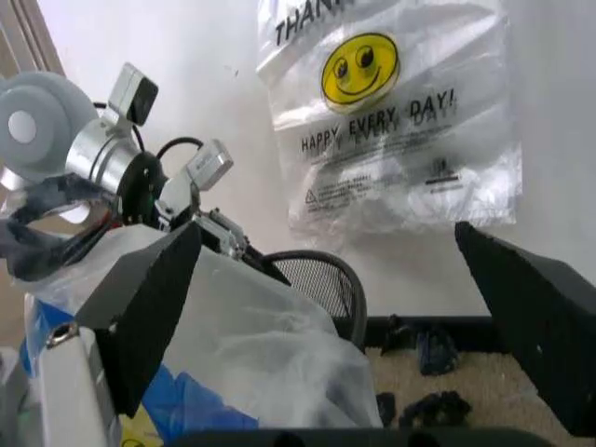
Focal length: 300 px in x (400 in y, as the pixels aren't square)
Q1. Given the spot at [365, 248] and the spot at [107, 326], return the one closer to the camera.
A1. The spot at [107, 326].

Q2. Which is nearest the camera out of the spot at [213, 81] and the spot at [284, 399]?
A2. The spot at [284, 399].

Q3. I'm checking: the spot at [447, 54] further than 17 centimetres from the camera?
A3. Yep.

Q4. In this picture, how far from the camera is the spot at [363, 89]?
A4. 39 centimetres.

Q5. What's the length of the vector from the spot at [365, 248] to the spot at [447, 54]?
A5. 26 centimetres.

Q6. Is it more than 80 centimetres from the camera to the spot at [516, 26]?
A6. Nope.

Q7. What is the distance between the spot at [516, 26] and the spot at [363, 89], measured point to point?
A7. 18 centimetres.

